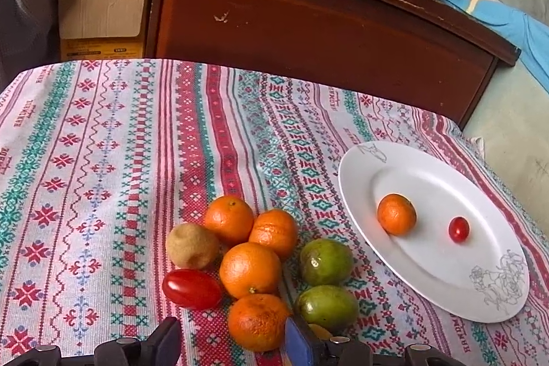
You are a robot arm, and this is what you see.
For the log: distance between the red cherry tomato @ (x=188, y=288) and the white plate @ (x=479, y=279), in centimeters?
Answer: Around 23.1 cm
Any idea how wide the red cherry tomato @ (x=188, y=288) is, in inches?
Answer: Around 0.8 in
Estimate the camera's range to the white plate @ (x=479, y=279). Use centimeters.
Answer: Around 25.2 cm
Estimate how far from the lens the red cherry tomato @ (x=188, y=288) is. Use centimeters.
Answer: Around 18.2 cm
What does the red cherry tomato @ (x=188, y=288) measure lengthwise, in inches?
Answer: Around 1.2 in
